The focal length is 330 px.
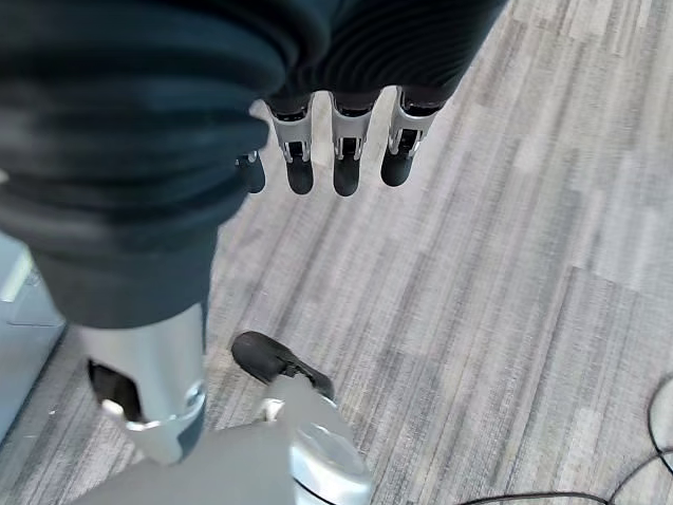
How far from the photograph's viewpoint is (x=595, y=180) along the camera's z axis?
642 mm

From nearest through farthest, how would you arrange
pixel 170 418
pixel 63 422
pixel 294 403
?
pixel 170 418
pixel 294 403
pixel 63 422

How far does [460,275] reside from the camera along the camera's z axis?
59.7cm

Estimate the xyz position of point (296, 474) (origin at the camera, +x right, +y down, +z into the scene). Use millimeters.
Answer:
(-32, 178, 258)

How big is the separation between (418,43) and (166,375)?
9.7cm

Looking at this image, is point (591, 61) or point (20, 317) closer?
point (20, 317)

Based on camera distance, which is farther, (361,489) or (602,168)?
(602,168)

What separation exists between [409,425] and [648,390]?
39.8 cm

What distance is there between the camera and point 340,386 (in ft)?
1.786

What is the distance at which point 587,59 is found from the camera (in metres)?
0.696

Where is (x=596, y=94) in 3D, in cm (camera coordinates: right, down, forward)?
(49.9, -30.3, 68.1)

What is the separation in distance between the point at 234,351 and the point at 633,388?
2.165 ft

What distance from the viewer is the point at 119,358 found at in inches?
2.34

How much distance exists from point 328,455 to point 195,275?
28.5cm

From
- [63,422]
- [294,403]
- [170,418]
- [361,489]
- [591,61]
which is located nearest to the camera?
[170,418]

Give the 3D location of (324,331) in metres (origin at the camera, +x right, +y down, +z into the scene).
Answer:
(-0.021, 0.135, 0.564)

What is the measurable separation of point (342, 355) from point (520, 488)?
340mm

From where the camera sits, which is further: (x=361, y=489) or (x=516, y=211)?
(x=516, y=211)

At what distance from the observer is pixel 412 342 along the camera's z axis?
22.33 inches

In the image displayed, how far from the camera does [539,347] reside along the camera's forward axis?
57.1 centimetres

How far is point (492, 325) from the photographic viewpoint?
0.579 m

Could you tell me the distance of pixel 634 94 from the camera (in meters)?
0.682

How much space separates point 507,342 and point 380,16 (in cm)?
60.2
